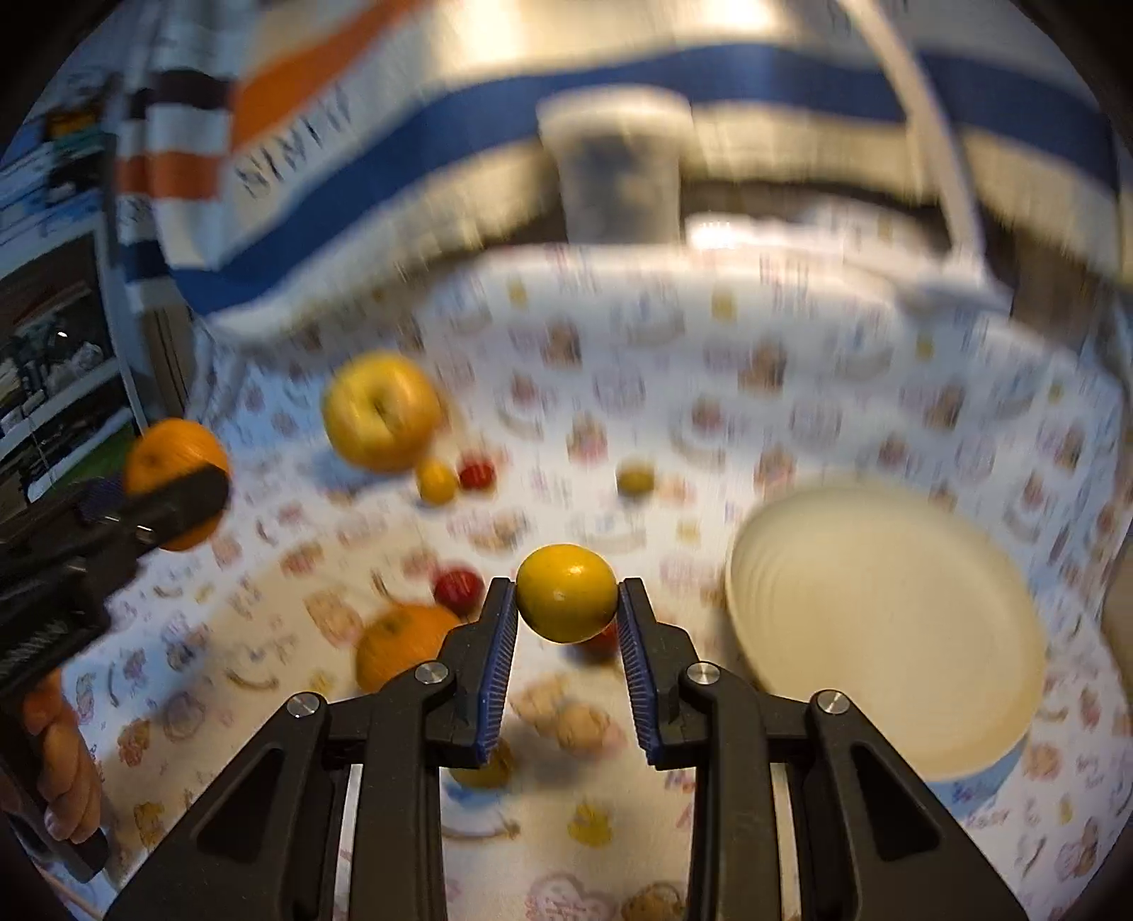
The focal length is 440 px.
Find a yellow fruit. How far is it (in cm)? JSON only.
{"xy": [564, 586], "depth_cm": 11.3}
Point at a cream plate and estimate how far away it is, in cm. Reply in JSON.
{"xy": [871, 593], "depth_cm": 18.3}
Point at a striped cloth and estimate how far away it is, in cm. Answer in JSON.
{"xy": [304, 151], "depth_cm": 22.6}
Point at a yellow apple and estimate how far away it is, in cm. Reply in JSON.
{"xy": [383, 414], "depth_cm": 28.3}
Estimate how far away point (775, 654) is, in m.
0.162
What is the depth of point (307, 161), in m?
0.230
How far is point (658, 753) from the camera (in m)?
0.063
